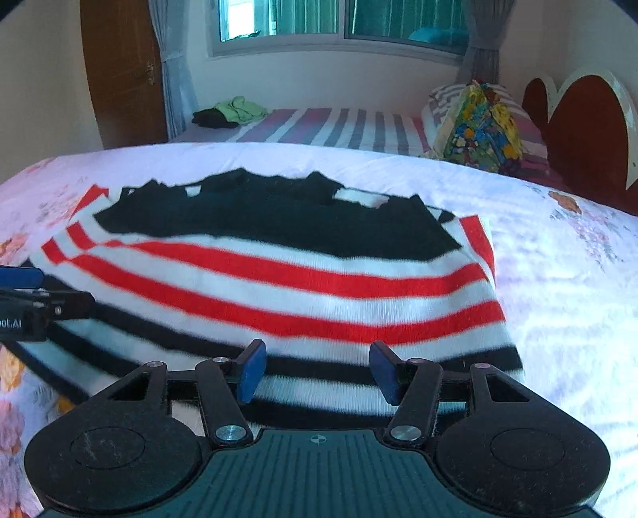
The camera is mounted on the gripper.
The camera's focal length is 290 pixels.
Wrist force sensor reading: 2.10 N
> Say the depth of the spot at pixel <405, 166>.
36.5 cm
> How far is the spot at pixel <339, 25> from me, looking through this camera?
124.5 cm
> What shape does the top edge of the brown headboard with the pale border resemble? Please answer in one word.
Heart
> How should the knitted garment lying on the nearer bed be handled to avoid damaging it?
Grasp gently, without snagging or stretching
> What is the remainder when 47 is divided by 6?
The remainder is 5.
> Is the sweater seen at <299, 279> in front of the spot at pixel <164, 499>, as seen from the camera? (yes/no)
no
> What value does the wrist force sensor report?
2.10 N
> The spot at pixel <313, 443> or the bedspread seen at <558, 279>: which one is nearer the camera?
the spot at pixel <313, 443>
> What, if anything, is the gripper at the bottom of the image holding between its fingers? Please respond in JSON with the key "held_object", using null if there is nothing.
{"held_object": null}
